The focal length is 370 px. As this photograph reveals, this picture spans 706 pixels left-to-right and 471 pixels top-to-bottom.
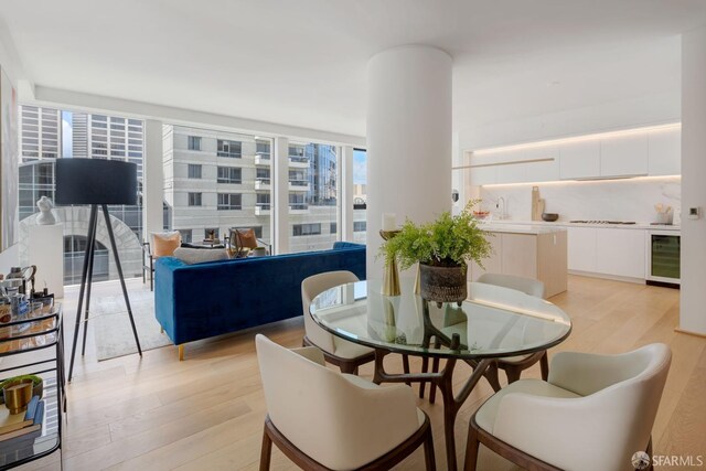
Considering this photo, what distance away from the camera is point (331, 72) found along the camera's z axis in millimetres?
4285

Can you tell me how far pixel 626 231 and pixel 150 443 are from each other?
6343 mm

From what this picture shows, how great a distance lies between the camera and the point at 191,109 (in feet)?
19.4

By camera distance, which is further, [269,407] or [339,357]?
[339,357]

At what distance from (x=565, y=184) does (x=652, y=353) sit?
6063mm

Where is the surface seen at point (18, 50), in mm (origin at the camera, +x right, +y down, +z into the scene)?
(-3299, -1826, 3662)

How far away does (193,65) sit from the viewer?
4.11 metres

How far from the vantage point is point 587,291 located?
16.5 ft

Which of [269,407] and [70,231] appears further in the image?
[70,231]

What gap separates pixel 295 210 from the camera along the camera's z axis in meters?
7.55

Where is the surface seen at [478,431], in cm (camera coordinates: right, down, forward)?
(44, 69, 131)

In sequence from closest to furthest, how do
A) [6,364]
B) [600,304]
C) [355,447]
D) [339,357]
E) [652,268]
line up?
[355,447] < [339,357] < [6,364] < [600,304] < [652,268]

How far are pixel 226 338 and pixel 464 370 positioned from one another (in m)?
2.09

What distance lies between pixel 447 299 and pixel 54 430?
1.89 m

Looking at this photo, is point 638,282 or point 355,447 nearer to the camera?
point 355,447

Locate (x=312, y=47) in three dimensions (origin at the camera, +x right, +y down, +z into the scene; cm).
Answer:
(-39, -184, 364)

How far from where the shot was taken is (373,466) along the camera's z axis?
45.0 inches

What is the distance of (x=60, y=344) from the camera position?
1.89 meters

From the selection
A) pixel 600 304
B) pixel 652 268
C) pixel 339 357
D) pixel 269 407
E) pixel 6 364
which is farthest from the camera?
pixel 652 268

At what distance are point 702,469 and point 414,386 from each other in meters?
1.44

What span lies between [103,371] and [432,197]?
3.09 m

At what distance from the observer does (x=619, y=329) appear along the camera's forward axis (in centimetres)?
352

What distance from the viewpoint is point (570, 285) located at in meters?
5.47
